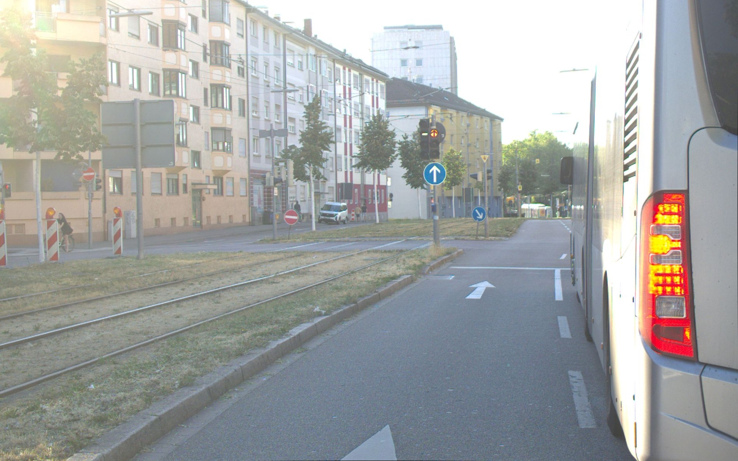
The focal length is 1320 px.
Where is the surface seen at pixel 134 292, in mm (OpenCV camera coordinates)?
(-4116, 1181, 23382)

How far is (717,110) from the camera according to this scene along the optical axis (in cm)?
521

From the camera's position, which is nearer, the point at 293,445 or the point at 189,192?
the point at 293,445

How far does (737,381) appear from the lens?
5160mm

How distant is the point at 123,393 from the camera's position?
10009 millimetres

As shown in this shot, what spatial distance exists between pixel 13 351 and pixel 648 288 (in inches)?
379

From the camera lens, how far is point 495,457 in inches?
315

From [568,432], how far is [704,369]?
3707 millimetres

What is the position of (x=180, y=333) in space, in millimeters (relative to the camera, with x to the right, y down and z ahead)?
(-2162, 1245, 15346)

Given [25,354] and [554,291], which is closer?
[25,354]

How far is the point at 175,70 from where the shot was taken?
74.7 meters

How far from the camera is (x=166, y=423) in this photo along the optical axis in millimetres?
8507

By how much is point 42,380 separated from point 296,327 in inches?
149

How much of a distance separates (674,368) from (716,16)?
139 cm

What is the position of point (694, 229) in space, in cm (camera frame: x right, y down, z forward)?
(129, 1, 520)

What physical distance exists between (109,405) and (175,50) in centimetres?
6687

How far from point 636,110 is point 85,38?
58.5 m

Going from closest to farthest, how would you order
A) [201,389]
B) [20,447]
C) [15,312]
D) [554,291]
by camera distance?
[20,447], [201,389], [15,312], [554,291]

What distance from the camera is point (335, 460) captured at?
26.1 ft

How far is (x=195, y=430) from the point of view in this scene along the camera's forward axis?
351 inches

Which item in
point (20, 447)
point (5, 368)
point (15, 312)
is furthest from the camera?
point (15, 312)

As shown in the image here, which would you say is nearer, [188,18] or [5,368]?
[5,368]

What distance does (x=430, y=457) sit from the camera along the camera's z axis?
795 cm
